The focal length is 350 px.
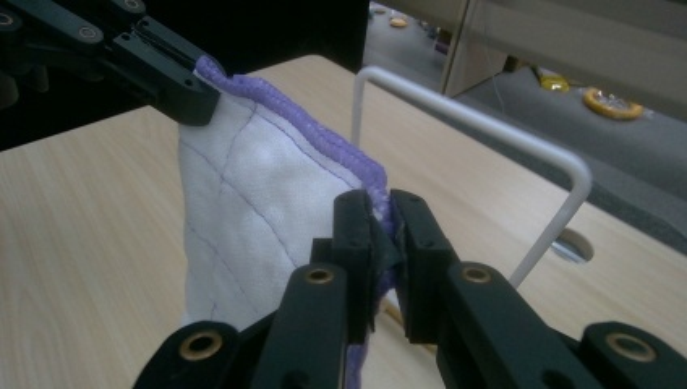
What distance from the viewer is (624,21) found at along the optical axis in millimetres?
1167

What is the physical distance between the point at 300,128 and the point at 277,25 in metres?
1.303

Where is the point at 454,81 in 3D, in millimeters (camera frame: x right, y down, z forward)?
(551, -555, 1734)

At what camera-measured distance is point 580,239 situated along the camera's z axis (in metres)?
0.387

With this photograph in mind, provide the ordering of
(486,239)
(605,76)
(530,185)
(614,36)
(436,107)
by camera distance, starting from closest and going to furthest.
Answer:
(436,107), (486,239), (530,185), (614,36), (605,76)

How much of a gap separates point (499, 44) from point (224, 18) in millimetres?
1116

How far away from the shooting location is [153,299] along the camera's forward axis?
1.015 ft

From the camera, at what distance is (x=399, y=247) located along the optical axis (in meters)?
0.088

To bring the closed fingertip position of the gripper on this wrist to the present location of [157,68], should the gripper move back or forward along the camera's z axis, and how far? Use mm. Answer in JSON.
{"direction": "forward", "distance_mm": 19}

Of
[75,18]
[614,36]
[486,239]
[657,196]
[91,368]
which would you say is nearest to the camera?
[75,18]

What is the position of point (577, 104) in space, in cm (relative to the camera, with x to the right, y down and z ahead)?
(123.9, -47.4, 184.5)

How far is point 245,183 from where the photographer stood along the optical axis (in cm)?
12.5

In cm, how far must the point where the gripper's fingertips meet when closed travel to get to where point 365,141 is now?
38.4

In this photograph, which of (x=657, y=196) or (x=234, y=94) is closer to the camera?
(x=234, y=94)

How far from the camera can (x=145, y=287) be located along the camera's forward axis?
12.46 inches

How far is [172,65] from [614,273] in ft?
1.392

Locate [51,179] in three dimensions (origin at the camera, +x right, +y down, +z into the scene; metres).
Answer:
(-0.339, -0.018, 0.406)

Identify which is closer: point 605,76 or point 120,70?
point 120,70

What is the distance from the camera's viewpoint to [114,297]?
1.012ft

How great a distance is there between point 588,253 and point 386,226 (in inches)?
14.99

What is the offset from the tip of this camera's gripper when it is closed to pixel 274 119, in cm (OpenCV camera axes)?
(-3.4, -3.4, 1.6)

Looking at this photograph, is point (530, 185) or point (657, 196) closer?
point (530, 185)

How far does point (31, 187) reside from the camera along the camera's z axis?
0.395 meters

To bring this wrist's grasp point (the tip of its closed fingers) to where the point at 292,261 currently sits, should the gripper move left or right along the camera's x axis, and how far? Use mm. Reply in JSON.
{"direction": "left", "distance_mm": 24}

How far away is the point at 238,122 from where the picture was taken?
13.3 cm

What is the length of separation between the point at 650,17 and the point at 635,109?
0.848 m

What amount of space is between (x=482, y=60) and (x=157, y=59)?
6.323ft
